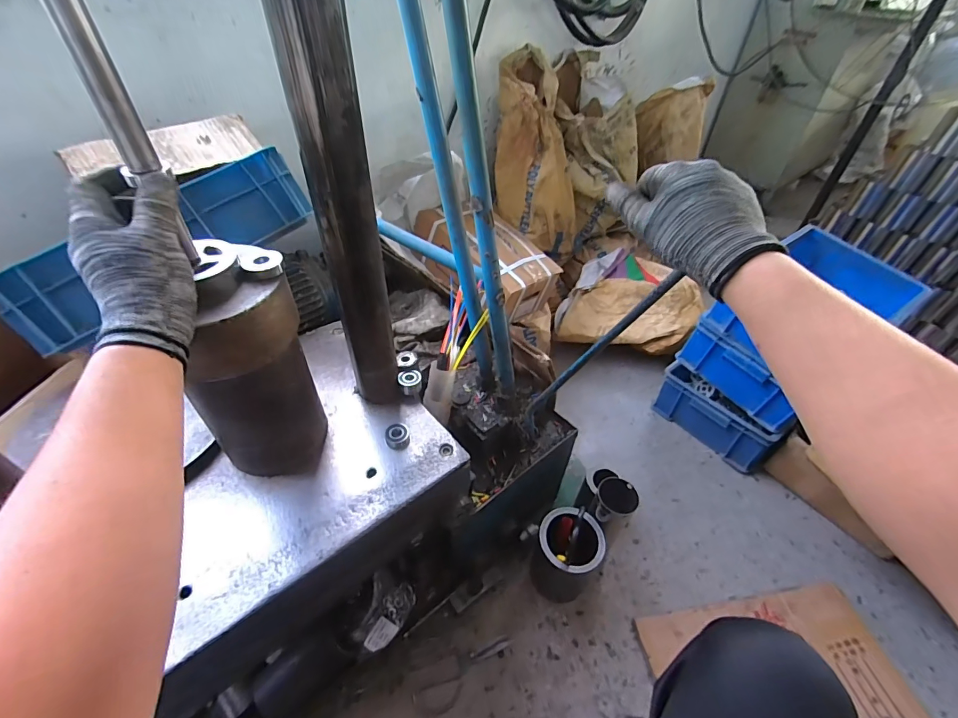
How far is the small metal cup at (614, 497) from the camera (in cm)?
80.4
